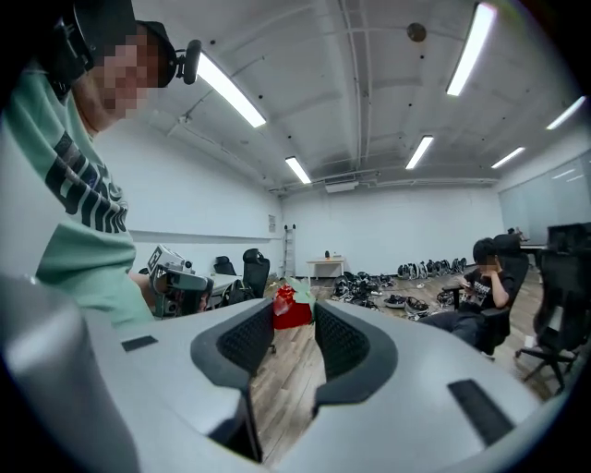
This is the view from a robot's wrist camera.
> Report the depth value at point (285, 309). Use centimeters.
9.8 cm.
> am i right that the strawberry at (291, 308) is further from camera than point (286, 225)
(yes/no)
No.
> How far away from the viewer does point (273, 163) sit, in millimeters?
3387 mm.
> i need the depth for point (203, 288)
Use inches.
8.7 in.
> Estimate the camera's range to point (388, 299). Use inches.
82.7 in.
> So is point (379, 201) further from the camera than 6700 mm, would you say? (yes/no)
No.
